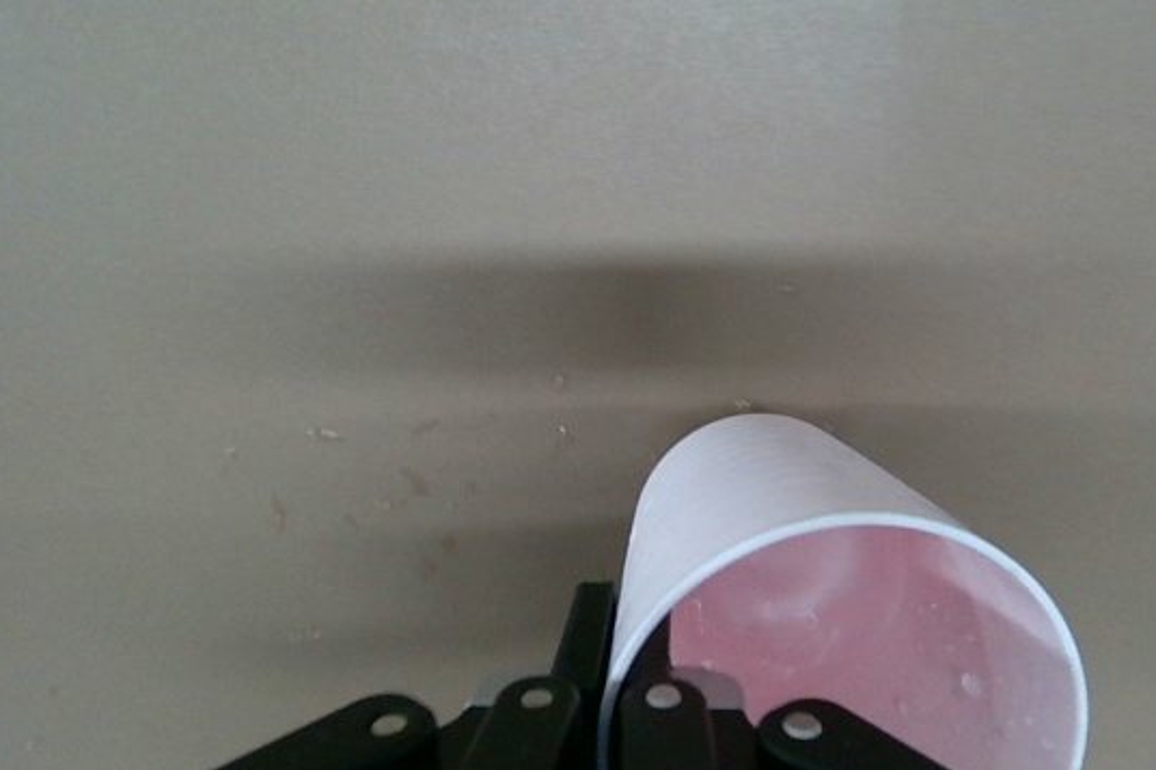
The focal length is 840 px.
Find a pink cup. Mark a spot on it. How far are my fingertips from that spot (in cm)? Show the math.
Where the fingertips would meet: at (620, 635), depth ≈ 16.4 cm
Pink cup: at (807, 579), depth ≈ 21.9 cm
Forward = object depth − fingertip depth = 21.9 − 16.4 = 5.5 cm
Right of the fingertips ≈ 4.6 cm
Down from the fingertips ≈ 0.6 cm
Straight-line distance = √(forward² + right² + down²) = √(5.5² + 4.6² + 0.6²) = 7.2 cm
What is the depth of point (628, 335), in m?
0.222
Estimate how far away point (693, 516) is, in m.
0.153
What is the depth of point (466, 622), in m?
0.242
